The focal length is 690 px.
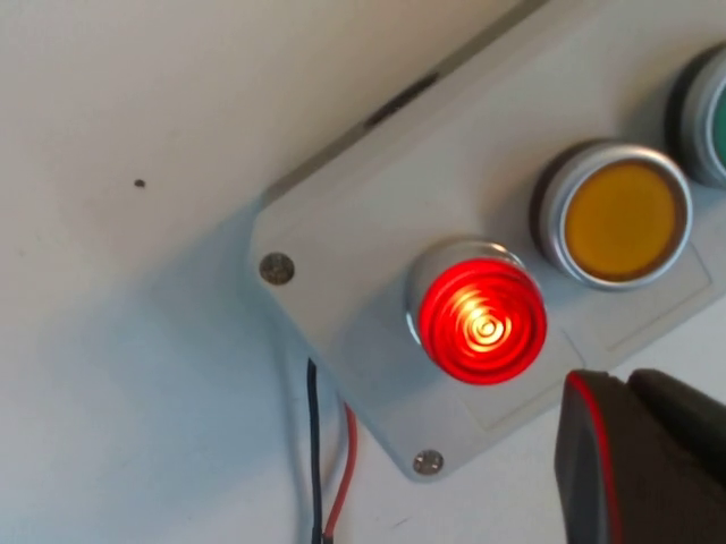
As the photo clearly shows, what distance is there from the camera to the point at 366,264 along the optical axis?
140mm

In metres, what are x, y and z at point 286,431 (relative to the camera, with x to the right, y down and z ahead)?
(-0.022, 0.049, 0.223)

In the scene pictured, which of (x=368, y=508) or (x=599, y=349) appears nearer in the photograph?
(x=599, y=349)

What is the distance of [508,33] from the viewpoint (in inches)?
5.78

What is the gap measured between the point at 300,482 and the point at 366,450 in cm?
2.5

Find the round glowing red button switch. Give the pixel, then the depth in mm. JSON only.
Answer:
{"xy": [482, 321], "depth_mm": 130}

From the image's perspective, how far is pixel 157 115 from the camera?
19.4cm

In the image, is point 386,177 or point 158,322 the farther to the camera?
point 158,322

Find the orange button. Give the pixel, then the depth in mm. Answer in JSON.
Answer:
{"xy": [624, 219], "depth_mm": 132}

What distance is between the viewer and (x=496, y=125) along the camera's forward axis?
0.136 meters

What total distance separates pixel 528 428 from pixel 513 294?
114mm

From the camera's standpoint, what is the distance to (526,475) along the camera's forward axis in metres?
0.234

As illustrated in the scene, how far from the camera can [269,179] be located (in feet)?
0.660

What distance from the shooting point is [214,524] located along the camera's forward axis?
0.231 m

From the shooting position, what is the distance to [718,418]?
0.324 ft

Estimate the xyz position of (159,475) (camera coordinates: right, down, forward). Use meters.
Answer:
(-0.064, 0.063, 0.224)

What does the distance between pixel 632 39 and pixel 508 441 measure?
139mm

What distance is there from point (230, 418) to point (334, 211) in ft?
0.352
